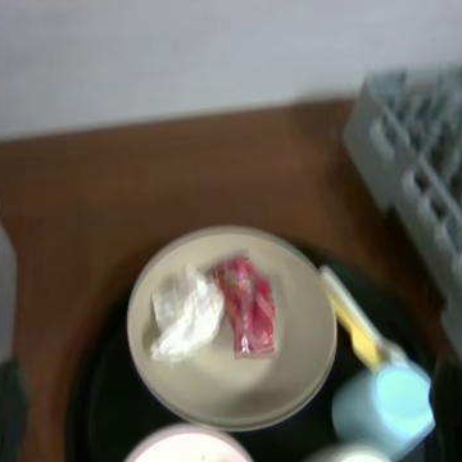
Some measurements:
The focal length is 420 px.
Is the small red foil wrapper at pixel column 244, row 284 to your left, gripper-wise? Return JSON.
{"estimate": false}
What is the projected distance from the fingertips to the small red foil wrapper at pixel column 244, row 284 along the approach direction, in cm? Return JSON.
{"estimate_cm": 30.6}
